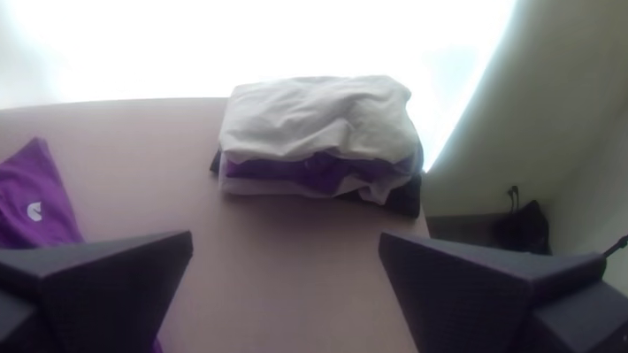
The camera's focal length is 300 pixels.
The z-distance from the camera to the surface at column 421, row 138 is 928 mm.
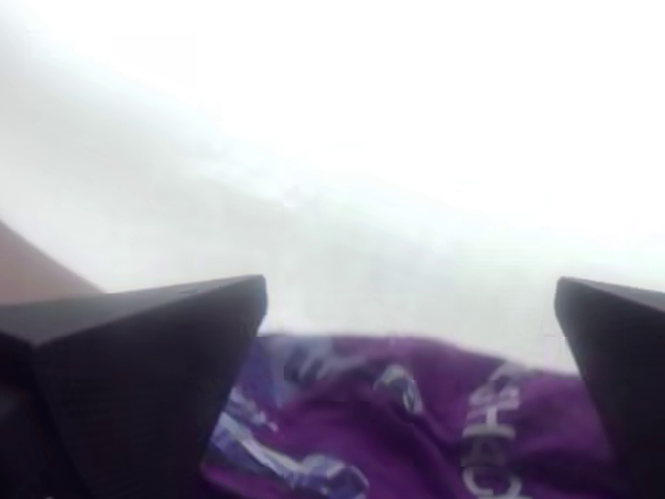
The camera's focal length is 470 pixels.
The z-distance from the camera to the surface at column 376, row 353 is 243 mm.
